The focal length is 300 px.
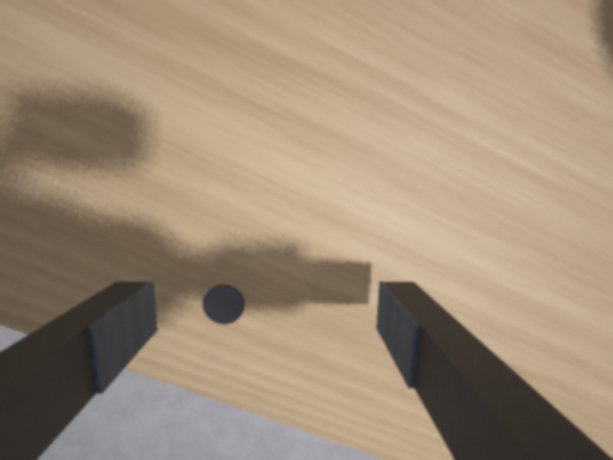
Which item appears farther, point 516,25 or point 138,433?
point 138,433

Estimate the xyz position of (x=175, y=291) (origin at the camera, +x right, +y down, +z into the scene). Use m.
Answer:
(-0.065, 0.030, 0.147)

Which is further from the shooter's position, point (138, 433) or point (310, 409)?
point (138, 433)

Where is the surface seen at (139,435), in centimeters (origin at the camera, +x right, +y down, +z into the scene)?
(-52.4, 64.4, 93.2)

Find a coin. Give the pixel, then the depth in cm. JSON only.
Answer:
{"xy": [223, 304], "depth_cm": 14.7}

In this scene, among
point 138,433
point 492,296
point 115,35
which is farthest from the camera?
point 138,433

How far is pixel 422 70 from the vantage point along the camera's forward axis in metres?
0.131

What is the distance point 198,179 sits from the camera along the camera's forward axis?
13.7 cm

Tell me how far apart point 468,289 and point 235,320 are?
12.0cm

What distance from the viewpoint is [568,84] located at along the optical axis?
5.29 inches

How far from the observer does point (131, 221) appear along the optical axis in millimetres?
139

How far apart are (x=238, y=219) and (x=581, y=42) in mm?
172

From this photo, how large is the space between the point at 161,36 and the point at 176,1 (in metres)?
0.015

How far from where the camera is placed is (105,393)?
89.9 cm

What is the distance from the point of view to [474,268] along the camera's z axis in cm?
15.0

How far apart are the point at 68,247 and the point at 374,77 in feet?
0.529

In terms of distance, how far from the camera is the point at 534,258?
0.494 ft

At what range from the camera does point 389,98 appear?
0.436ft
